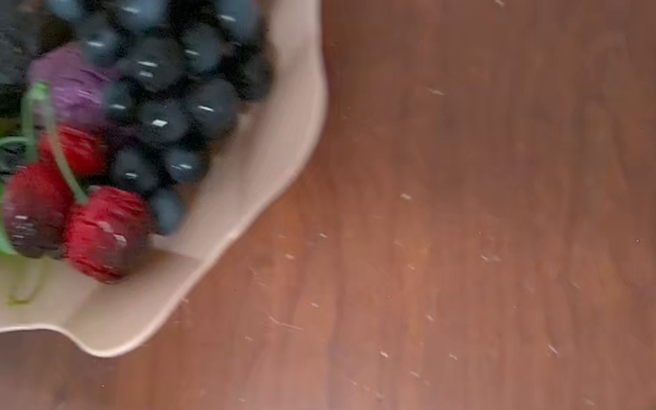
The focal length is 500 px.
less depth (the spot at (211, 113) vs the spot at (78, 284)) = the spot at (211, 113)
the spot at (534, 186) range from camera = 22.6 centimeters
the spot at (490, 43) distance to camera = 23.3 centimeters
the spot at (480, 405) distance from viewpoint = 22.1 centimeters
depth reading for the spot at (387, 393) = 22.5 centimeters
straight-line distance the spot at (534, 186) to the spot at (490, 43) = 5.8 centimeters
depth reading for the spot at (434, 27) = 23.6 centimeters
